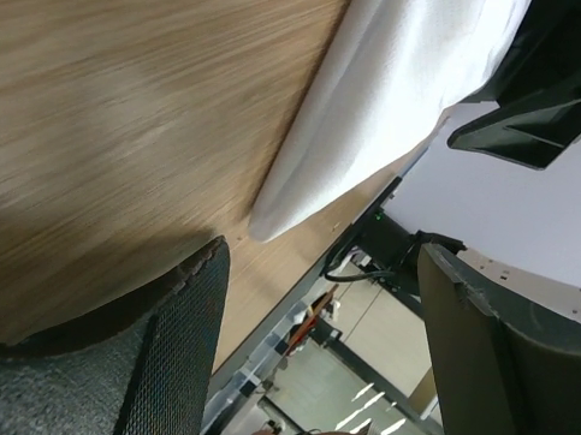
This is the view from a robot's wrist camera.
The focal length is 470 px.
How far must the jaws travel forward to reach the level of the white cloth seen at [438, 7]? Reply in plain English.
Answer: Along where the gripper points, the separation between its tips and the white cloth seen at [438, 7] is 27 millimetres.
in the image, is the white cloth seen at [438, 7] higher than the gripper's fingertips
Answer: Yes.
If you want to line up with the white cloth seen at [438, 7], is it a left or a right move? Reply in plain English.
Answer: For alignment with the white cloth seen at [438, 7], the direction of travel is right.
